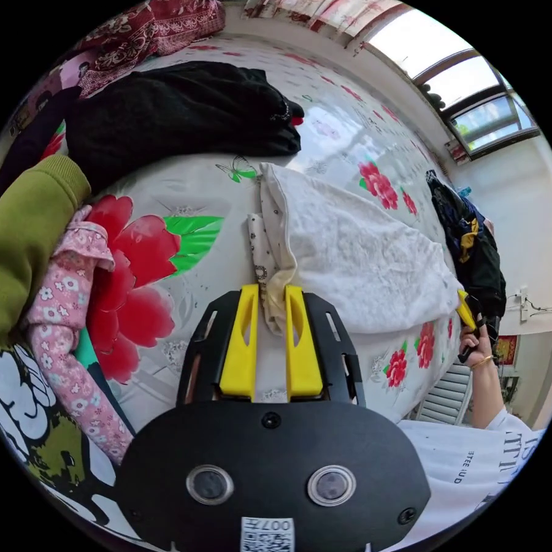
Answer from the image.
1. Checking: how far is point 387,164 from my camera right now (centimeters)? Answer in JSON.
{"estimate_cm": 47.7}
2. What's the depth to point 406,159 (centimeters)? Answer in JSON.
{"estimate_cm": 61.9}
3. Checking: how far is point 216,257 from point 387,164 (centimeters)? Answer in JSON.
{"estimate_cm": 67.1}
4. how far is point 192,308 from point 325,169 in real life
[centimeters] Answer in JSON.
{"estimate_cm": 36.2}
